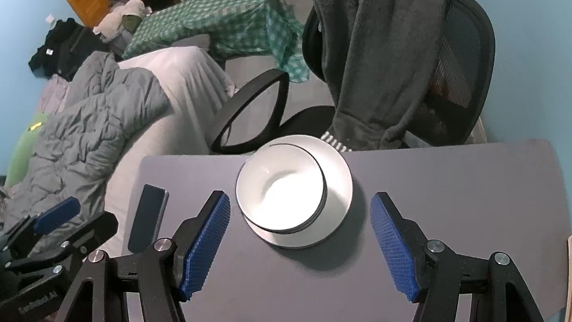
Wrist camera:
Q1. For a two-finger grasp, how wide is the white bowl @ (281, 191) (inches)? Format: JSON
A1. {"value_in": 4.0}

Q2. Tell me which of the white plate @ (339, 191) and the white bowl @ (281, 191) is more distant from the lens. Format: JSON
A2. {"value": "white plate"}

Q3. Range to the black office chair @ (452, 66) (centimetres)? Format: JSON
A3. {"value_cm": 36.7}

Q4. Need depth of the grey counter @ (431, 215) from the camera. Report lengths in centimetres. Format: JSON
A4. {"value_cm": 31.5}

